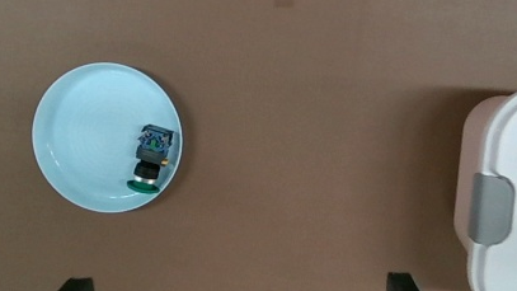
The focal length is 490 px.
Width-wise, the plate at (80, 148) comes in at 19 cm.
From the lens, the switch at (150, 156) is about 58 cm away.
